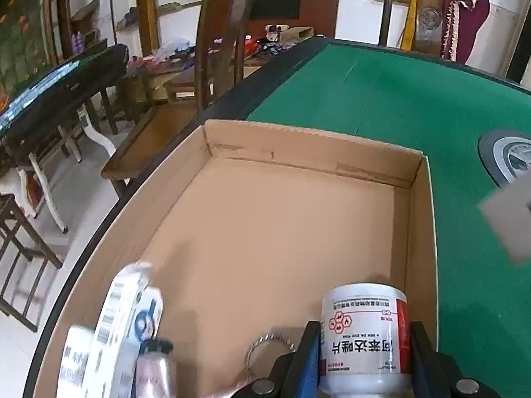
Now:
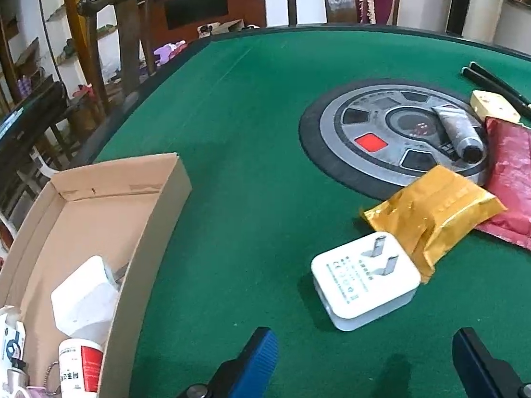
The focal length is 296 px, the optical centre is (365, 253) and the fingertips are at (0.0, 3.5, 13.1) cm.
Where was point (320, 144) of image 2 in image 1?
[503, 180]
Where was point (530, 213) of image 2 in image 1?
out of view
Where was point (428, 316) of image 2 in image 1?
out of view
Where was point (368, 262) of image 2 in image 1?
out of view
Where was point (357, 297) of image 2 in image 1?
out of view
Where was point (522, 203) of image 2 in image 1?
out of view
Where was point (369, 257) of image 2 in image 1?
out of view
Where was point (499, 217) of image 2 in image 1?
out of view
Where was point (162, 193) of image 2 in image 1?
[426, 187]
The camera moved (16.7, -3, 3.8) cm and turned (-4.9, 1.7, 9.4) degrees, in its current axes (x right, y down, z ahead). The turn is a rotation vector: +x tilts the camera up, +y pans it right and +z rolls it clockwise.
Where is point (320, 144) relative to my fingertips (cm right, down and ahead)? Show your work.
Match in image 1: (503, 180)
Lens distortion: too large to triangulate
Estimated depth: about 24.9 cm
Right of the camera: about -4.0 cm
Down from the camera: about -9.7 cm
From the fingertips = (right, down, depth) - fingertips = (-4.0, -9.7, 24.9) - (0.0, 3.5, 13.1) = (-4.0, -13.2, 11.8) cm
If I closed now, would that point be between the fingertips? no
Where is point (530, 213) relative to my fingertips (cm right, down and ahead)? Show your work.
Match in image 1: out of view, so can't triangulate
Estimated depth: about 19.5 cm
Right of the camera: about 12.3 cm
Down from the camera: about -3.0 cm
From the fingertips = (right, down, depth) - fingertips = (12.3, -3.0, 19.5) - (0.0, 3.5, 13.1) = (12.3, -6.5, 6.4) cm
If I closed now, would that point be between the fingertips? no
